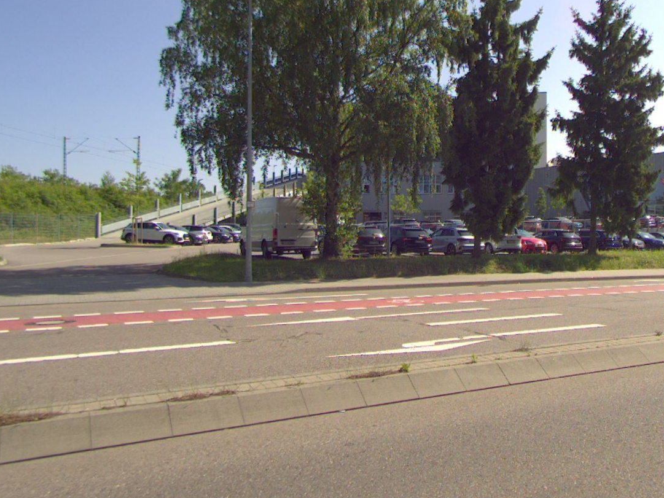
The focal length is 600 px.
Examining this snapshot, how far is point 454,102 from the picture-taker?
2278 centimetres

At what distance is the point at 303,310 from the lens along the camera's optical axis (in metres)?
11.4

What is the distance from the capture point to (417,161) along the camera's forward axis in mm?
22611

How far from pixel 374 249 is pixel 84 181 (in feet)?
170

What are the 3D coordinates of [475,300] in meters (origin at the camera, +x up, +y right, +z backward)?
(-1.04, 3.03, -12.53)

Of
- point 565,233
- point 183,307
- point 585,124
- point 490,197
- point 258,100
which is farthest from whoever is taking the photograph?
point 565,233

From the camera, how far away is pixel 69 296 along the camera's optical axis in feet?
49.5

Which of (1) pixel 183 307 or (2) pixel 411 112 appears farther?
(2) pixel 411 112

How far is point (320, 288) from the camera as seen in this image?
16.7 meters

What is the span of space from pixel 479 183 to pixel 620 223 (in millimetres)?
9716

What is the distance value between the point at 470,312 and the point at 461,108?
541 inches

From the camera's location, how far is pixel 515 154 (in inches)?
937

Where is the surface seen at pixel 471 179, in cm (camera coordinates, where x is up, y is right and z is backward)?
(273, 572, -2427)

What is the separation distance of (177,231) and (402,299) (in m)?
32.8

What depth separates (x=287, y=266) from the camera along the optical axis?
68.2ft

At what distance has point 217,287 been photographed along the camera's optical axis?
16900mm

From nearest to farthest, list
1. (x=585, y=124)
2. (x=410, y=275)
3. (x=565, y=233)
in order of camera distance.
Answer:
1. (x=410, y=275)
2. (x=585, y=124)
3. (x=565, y=233)

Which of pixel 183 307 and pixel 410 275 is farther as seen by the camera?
pixel 410 275

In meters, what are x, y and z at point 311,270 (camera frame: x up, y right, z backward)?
(-0.69, -0.65, -20.45)

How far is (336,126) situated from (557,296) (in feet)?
45.2

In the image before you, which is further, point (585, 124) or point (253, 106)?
point (585, 124)

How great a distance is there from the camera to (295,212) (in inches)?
993

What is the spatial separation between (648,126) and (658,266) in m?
6.29
